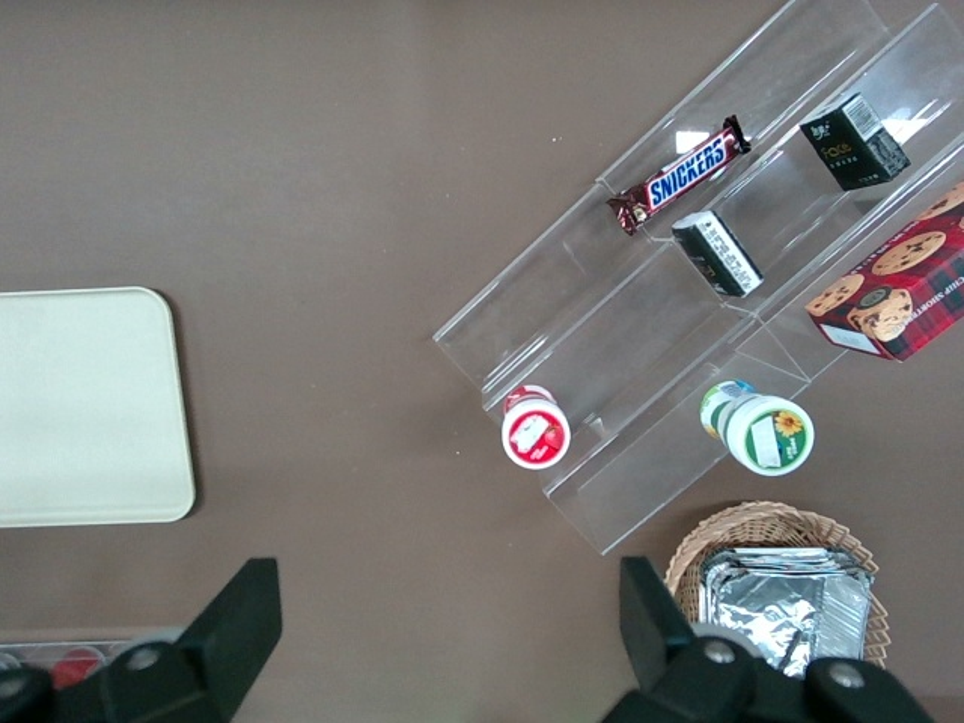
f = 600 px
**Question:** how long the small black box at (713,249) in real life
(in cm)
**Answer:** 7.3 centimetres

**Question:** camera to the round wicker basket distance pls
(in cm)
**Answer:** 63.3 centimetres

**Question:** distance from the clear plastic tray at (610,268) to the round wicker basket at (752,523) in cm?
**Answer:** 30.8 centimetres

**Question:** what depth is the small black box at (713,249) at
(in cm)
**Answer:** 43.1 centimetres

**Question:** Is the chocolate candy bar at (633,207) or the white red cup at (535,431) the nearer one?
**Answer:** the white red cup

